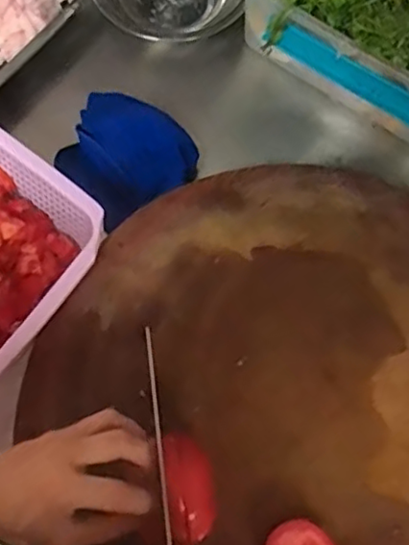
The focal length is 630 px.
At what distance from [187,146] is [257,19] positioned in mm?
170

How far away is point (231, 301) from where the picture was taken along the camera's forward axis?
573mm

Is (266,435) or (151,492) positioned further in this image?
(266,435)

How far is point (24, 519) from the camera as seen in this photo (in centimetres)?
45.0

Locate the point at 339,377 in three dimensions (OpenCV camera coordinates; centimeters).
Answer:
(11.4, 8.8, 55.5)

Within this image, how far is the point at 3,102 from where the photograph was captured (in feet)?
2.239

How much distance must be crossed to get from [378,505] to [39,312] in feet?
1.036

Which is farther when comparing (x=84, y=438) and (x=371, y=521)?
(x=371, y=521)

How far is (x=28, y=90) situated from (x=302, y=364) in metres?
0.439

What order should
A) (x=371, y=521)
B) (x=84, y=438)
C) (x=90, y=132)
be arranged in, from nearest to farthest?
(x=84, y=438) < (x=371, y=521) < (x=90, y=132)

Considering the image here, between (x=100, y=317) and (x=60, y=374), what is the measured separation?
0.193 feet

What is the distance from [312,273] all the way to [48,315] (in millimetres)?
238

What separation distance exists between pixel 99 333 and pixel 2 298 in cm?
12.2

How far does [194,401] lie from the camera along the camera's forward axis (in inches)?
21.49

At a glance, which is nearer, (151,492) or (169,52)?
(151,492)

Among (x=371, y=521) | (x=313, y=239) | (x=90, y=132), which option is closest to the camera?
(x=371, y=521)

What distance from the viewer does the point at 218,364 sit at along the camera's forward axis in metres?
0.556

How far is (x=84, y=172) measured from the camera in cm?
66.8

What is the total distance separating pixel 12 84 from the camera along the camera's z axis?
2.247ft

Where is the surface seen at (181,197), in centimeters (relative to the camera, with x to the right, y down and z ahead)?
(-2.2, -7.2, 59.7)

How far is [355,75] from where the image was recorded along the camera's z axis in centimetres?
62.8

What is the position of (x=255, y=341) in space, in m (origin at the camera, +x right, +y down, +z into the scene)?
(0.044, 0.059, 0.564)

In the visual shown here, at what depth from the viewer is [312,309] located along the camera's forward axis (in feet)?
1.875
